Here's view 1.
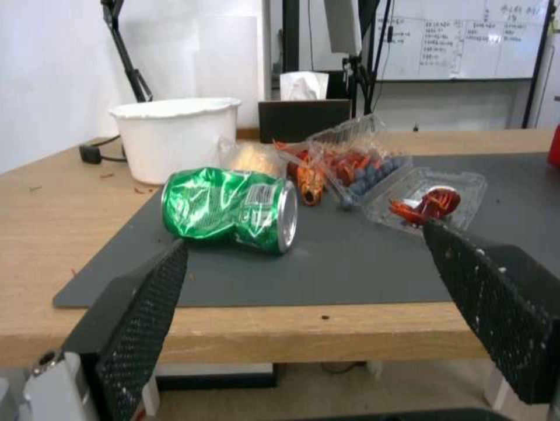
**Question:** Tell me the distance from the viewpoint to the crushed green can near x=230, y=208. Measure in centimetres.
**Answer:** 29.7 centimeters

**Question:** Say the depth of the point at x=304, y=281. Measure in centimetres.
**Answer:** 25.4 centimeters

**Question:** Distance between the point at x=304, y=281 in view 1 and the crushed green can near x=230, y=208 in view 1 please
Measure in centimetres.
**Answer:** 9.8 centimeters

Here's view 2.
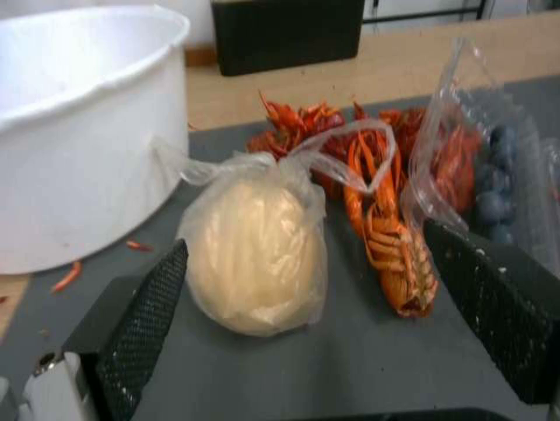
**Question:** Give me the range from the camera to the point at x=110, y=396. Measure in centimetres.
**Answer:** 6.9 centimeters

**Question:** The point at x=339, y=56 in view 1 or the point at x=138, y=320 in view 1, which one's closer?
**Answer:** the point at x=138, y=320 in view 1

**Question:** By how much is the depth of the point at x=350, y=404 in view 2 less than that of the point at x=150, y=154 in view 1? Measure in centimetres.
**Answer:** 30.7 centimeters

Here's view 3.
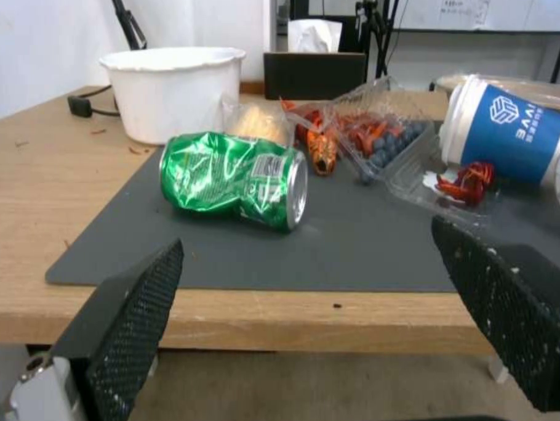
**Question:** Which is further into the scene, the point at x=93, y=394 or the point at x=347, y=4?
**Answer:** the point at x=347, y=4

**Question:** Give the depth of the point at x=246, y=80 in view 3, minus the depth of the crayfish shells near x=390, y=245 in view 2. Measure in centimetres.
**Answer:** 59.2 centimeters

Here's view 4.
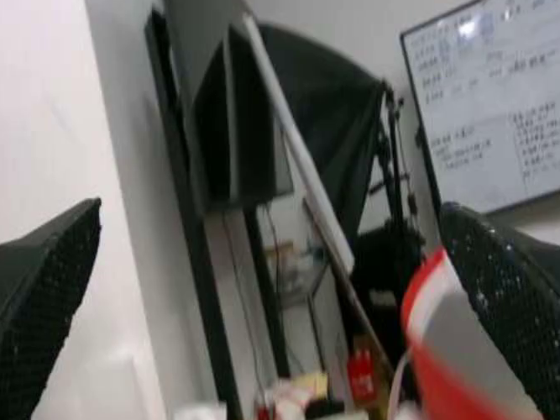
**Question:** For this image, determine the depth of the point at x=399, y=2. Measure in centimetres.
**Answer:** 242.6 centimeters

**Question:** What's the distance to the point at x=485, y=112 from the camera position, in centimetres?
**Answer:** 227.1 centimeters

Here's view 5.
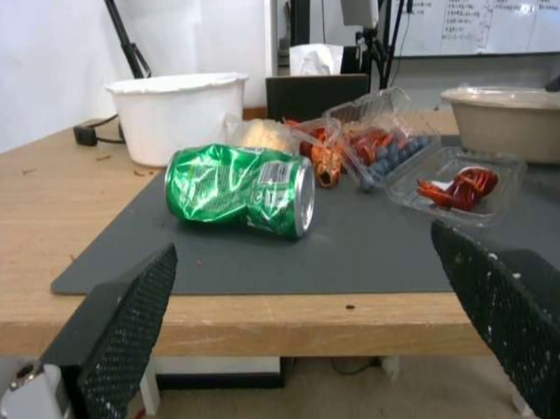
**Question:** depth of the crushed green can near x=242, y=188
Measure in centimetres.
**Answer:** 28.9 centimeters

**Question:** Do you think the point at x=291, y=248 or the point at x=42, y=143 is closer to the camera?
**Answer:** the point at x=291, y=248

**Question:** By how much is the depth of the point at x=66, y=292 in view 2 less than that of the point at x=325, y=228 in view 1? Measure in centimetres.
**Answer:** 14.9 centimeters

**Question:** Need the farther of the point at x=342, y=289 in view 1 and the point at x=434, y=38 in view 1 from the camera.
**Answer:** the point at x=434, y=38 in view 1

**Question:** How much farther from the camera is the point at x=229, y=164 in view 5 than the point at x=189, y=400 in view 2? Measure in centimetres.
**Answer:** 15.8 centimeters

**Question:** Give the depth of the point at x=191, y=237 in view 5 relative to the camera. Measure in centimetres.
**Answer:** 29.2 centimeters

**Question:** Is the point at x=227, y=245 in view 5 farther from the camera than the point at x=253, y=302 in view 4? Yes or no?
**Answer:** no

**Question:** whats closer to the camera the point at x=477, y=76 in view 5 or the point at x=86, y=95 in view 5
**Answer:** the point at x=86, y=95 in view 5

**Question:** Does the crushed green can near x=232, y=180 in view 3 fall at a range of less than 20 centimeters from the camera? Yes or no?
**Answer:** no

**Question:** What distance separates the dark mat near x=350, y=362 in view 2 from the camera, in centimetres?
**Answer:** 15.2 centimeters

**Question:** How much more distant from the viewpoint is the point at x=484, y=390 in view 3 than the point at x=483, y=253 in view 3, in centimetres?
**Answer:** 95.6 centimeters

